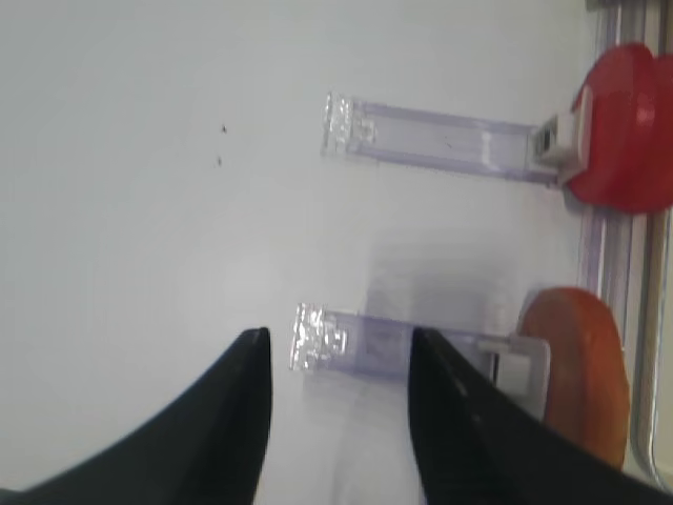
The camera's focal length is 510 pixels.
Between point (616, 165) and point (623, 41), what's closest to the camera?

Point (616, 165).

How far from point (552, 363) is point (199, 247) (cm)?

20.4 centimetres.

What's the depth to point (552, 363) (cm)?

24.3 centimetres.

